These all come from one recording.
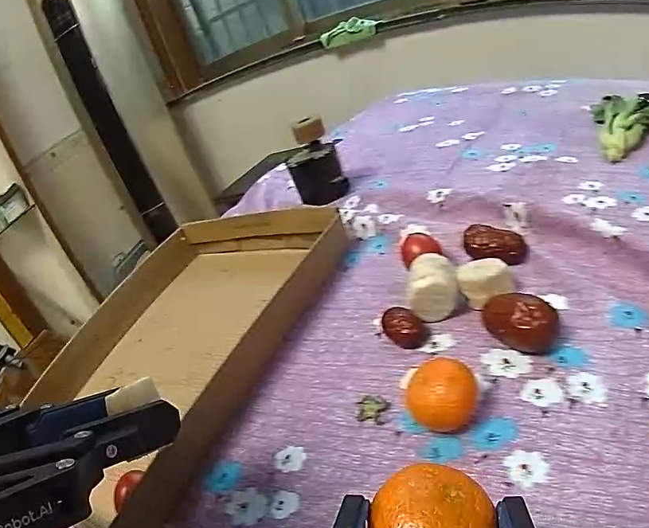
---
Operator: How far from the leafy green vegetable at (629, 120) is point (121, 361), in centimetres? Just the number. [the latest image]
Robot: 53.5
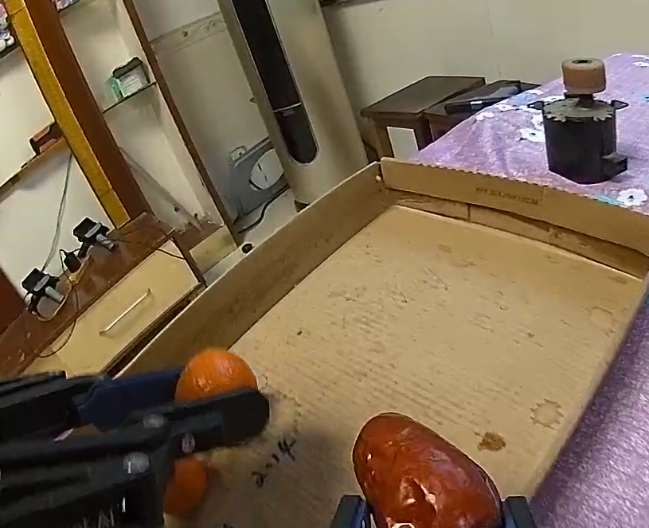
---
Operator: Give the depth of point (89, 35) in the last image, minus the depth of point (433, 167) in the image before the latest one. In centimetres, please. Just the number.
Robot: 113.8
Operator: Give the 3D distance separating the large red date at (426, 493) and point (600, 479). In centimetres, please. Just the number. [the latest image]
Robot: 11.3
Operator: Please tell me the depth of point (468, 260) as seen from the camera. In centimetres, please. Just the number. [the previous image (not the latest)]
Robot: 33.6
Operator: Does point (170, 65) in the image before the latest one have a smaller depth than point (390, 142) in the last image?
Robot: nope
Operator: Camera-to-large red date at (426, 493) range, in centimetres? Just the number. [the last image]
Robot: 9.3
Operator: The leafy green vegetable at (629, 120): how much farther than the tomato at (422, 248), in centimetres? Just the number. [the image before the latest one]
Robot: 8.4
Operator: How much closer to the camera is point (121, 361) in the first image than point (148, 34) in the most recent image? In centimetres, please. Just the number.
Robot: 134.5
